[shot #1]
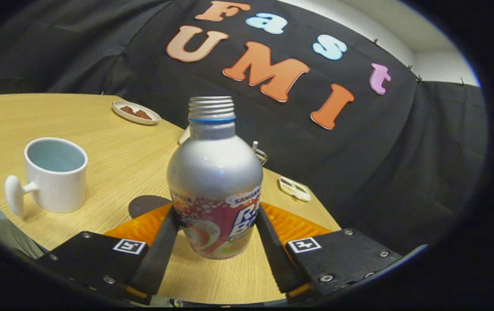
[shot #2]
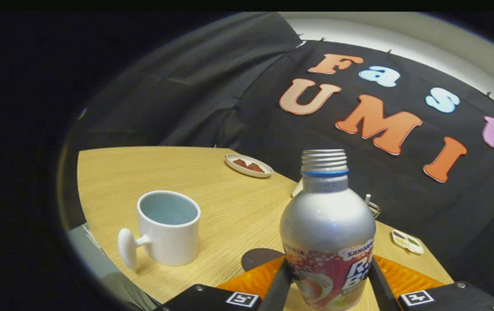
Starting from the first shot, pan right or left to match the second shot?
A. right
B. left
B.
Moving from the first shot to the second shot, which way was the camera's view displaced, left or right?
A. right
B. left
B.
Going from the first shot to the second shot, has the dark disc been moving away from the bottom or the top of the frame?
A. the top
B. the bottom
A.
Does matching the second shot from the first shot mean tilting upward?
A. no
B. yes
B.
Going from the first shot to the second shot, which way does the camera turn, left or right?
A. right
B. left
B.
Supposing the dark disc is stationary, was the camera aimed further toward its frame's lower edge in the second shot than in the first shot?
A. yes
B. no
B.
